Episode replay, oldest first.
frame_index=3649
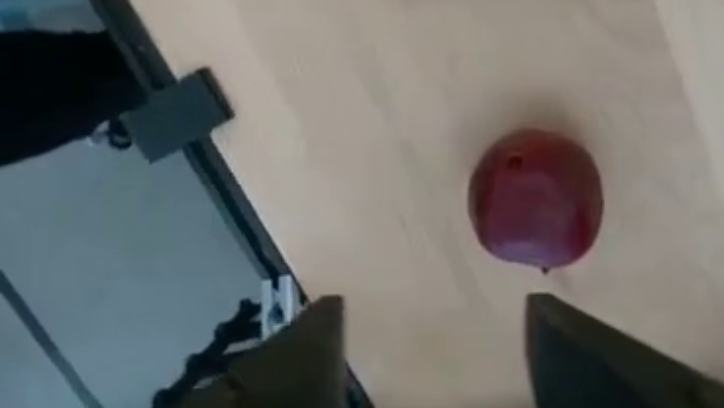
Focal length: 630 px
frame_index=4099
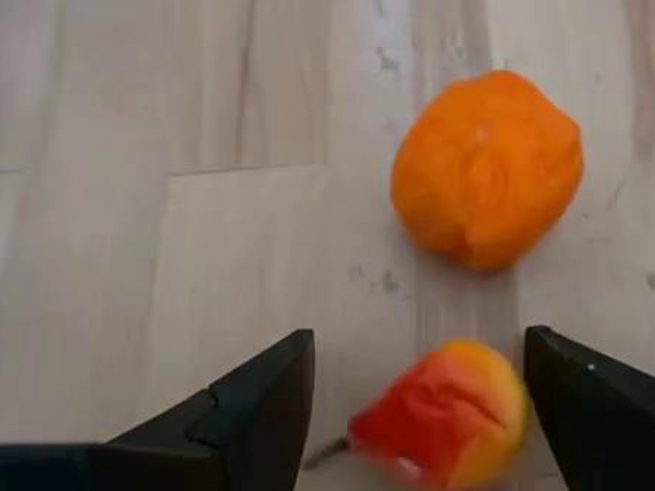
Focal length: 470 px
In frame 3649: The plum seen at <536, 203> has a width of 1.6 inches.
